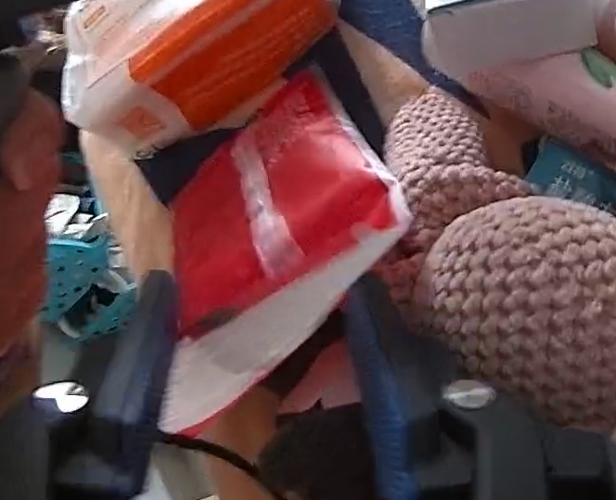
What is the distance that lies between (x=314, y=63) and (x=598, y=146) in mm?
139

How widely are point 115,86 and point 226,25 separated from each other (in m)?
0.059

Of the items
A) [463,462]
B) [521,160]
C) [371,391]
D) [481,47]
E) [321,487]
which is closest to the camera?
[463,462]

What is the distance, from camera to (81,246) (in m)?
0.941

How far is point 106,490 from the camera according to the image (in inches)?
2.75

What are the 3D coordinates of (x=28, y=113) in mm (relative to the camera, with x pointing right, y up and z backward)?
(-67, 31, -123)

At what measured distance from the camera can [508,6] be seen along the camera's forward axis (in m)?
0.131

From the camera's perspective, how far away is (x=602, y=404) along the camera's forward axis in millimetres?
89

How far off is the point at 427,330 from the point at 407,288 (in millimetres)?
12

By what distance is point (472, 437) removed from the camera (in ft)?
0.258

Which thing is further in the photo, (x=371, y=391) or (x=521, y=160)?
(x=521, y=160)

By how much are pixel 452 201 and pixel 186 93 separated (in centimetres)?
15.3

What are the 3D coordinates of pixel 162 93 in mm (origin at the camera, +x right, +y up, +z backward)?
(-65, 69, -241)

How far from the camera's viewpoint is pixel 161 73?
23.2 cm

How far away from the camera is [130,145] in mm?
270

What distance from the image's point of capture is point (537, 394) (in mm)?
95

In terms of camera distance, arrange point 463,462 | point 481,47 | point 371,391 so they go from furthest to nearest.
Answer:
point 481,47 > point 371,391 > point 463,462

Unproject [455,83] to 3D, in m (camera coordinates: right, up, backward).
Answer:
(0.055, 0.060, -0.200)

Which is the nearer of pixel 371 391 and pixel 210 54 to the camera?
pixel 371 391

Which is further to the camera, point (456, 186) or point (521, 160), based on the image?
point (521, 160)

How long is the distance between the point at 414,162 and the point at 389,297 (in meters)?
0.050

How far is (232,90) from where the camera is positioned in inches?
9.76

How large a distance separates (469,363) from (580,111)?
0.078 meters
